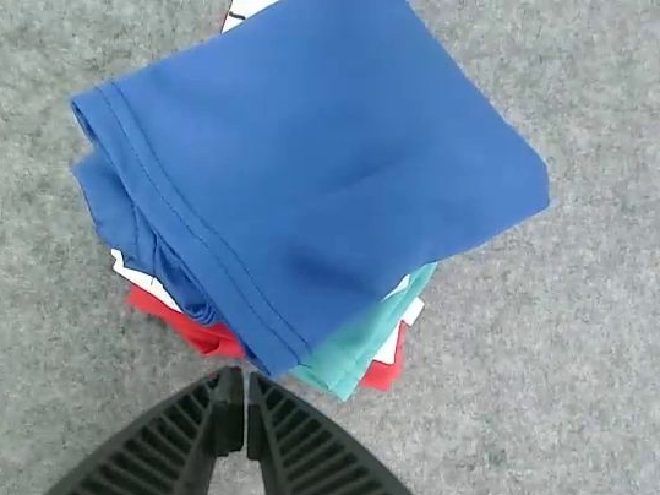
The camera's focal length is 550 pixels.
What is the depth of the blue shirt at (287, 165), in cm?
24.4
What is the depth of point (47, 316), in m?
0.274
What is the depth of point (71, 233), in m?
0.278
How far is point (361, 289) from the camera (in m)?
0.221
